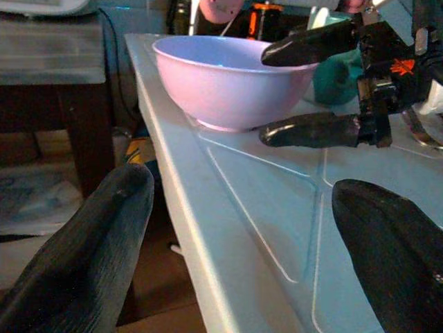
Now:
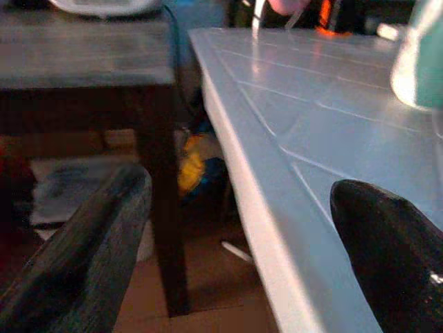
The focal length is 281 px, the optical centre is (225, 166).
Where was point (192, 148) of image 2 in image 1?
[133, 153]
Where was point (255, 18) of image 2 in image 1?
[191, 27]
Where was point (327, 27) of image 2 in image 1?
[256, 37]
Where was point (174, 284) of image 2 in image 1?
hidden
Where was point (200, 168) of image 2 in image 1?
hidden
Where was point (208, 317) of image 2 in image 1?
[158, 321]
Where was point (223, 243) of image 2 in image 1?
[172, 247]
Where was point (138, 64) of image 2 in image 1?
[69, 64]
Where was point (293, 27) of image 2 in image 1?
[226, 35]
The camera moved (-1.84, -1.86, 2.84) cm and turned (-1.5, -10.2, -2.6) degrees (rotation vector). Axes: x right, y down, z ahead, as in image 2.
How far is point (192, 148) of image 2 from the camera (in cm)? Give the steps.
In image 1: (133, 153)
Lens distortion: small
Without the rotation = (133, 153) rotated by (1.5, 10.2, 2.6) degrees = (187, 143)
Disparity in x = 187 - 192 = -5 px, too small to triangulate
Depth by eye ~ 81.0 cm
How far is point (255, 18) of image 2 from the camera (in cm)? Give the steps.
In image 1: (191, 27)
Lens distortion: small
Without the rotation = (191, 27) rotated by (1.5, 10.2, 2.6) degrees = (248, 18)
Disparity in x = 248 - 255 = -7 px, too small to triangulate
Depth by eye ~ 63.6 cm
